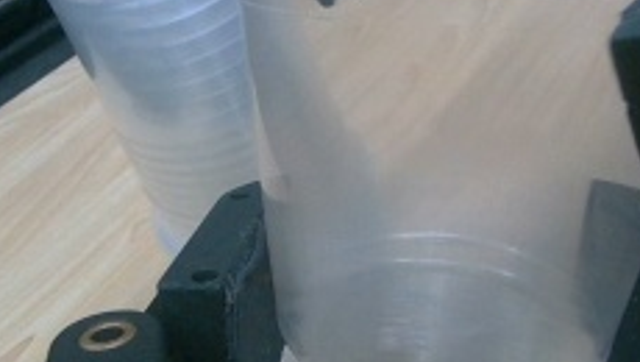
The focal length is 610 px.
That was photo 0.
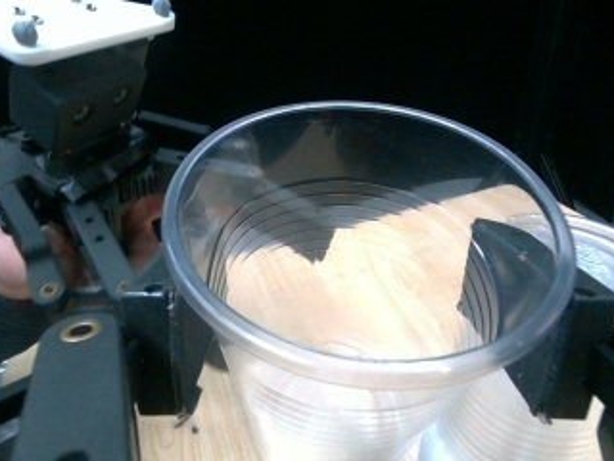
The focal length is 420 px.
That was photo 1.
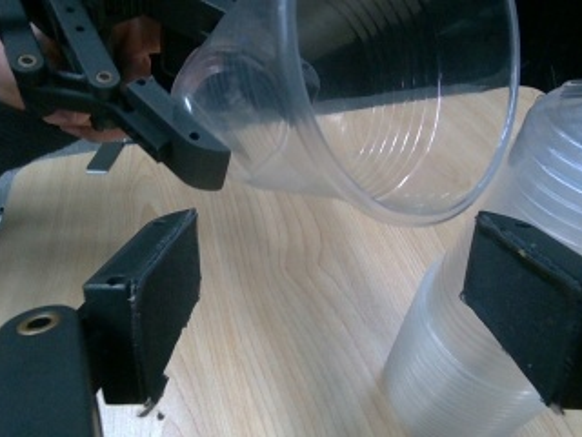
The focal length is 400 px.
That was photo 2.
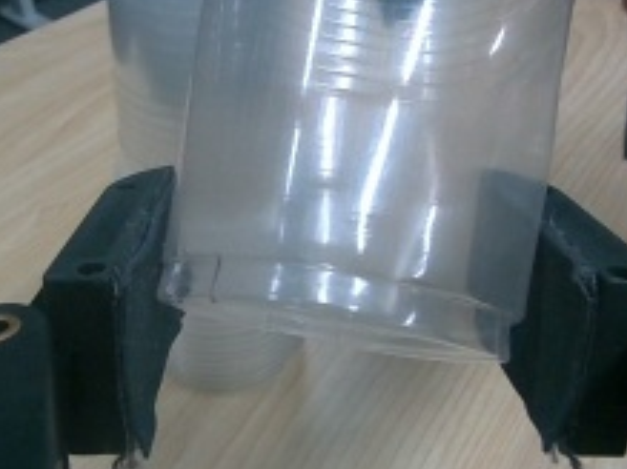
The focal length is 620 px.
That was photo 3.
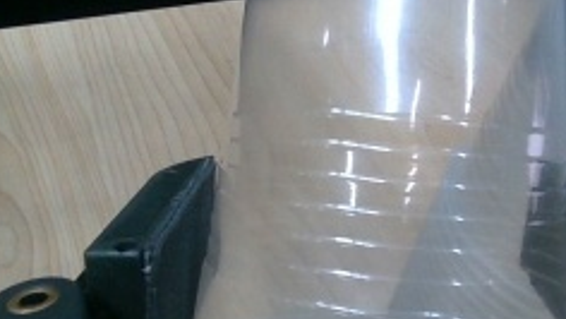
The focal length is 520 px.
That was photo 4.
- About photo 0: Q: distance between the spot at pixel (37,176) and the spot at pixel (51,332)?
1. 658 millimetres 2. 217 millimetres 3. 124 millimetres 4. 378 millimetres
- 3
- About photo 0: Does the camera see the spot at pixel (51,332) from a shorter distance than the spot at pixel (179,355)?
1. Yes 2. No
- 2
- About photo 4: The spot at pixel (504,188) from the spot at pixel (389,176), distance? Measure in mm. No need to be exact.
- 23 millimetres
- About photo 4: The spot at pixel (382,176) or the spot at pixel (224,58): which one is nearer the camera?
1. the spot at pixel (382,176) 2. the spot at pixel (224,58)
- 1
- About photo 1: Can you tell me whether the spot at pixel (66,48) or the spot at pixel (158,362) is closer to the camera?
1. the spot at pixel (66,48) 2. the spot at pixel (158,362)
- 2
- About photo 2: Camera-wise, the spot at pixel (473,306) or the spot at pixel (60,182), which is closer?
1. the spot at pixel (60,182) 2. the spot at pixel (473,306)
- 2
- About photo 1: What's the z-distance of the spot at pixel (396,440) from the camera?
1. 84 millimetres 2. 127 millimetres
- 1
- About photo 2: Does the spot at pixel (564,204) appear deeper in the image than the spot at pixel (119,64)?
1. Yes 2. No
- 2
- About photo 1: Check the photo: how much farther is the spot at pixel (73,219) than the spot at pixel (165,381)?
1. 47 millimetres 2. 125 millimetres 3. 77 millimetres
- 3
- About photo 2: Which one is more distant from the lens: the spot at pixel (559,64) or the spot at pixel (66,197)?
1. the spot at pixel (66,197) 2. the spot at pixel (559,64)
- 2
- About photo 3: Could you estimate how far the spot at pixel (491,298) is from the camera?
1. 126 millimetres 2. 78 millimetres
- 2
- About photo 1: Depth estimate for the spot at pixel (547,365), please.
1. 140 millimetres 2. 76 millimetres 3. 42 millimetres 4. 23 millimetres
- 2
